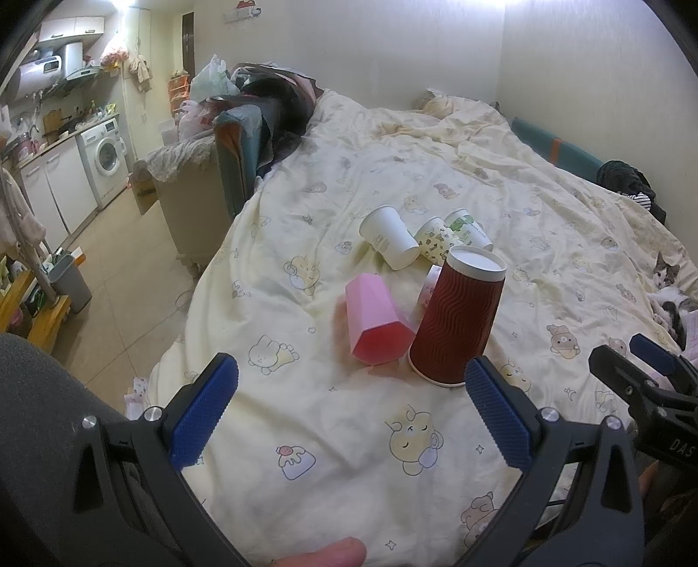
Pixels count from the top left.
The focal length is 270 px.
The dark red ribbed paper cup near column 458, row 319 has a depth from the camera of 22.9 centimetres.
The span of the pink faceted cup near column 375, row 325 from edge to edge is 5.6 centimetres.
The pink faceted cup near column 375, row 325 appears at a camera distance of 25.3 centimetres.
From the dark red ribbed paper cup near column 458, row 319 to the pink faceted cup near column 375, row 325 it is 7.8 centimetres.
